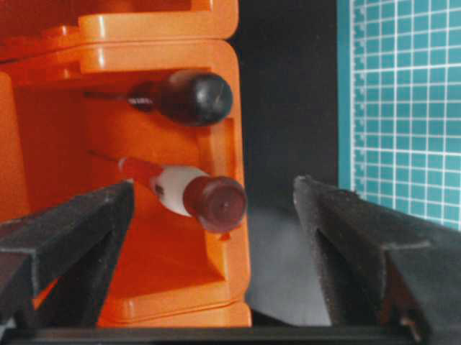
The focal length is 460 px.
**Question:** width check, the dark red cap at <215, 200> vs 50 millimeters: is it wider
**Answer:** No

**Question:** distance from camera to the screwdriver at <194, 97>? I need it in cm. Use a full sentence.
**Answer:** The depth of the screwdriver at <194, 97> is 14.7 centimeters.

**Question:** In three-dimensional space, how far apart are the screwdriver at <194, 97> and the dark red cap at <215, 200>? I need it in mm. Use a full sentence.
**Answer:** The straight-line distance between the screwdriver at <194, 97> and the dark red cap at <215, 200> is 34 millimeters.

